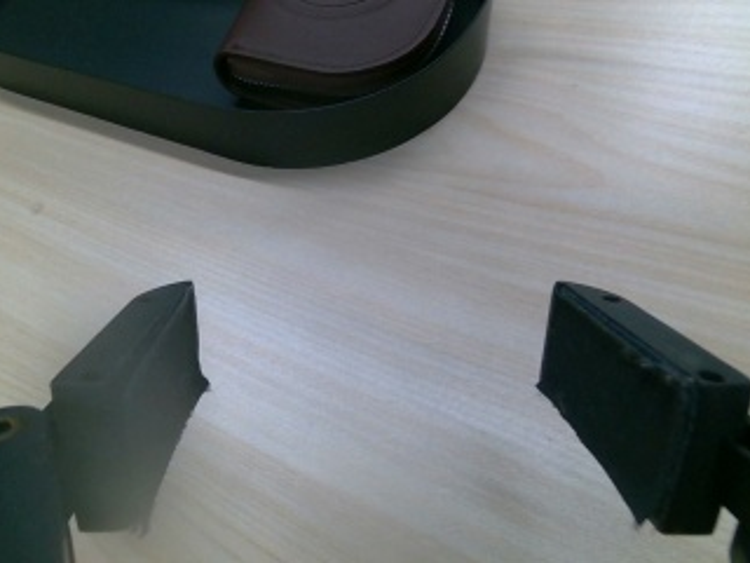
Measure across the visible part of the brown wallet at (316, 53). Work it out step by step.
Real size ≈ 8.3 cm
Endpoints: (219, 53), (432, 53)
Size in the image = 432 - 219 = 213 px
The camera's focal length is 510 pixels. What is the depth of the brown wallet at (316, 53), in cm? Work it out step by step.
Depth = focal length × real size / size in the image = 510 × 8.3 / 213 = 19.9 cm
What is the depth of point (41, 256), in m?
0.20
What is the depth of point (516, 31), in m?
0.22
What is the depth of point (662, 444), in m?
0.07
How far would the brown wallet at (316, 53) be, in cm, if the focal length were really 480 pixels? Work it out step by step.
Depth = focal length × real size / size in the image = 480 × 8.3 / 213 = 18.7 cm
